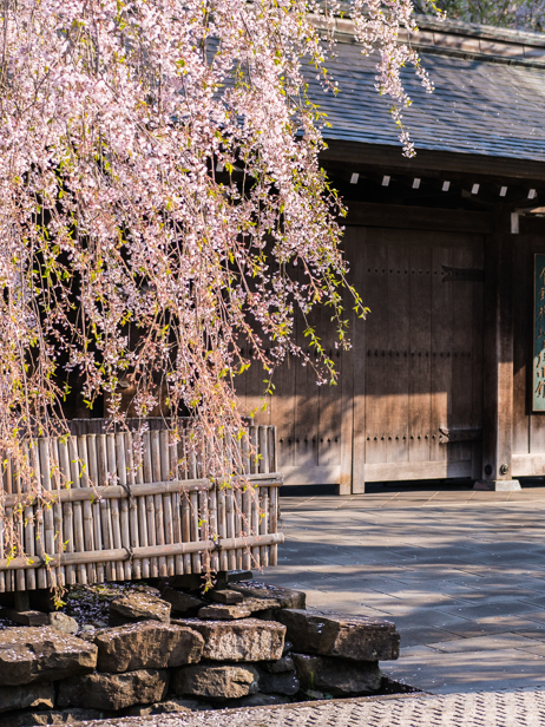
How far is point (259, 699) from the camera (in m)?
5.090
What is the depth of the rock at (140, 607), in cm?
515.6
